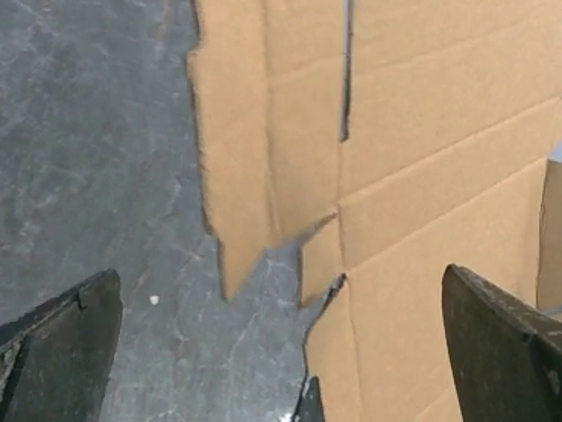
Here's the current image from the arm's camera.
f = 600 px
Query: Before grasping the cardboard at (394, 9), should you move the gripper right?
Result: Yes.
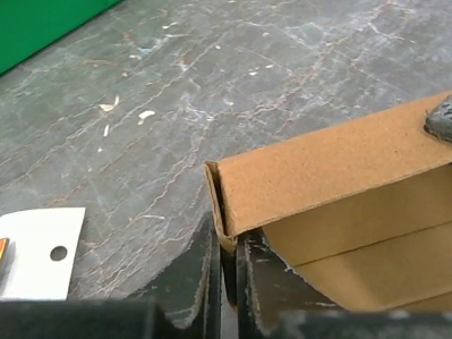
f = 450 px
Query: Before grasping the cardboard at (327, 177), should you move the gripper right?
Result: Yes.
